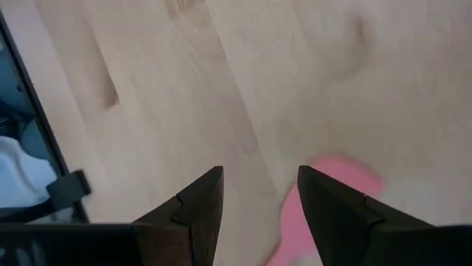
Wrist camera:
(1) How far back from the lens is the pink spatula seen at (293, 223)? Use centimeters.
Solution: 15.1 centimeters
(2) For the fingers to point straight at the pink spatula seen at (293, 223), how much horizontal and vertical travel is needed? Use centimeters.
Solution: Right: 2.5 centimeters, down: 5.0 centimeters
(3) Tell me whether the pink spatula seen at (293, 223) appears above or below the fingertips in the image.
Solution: Below
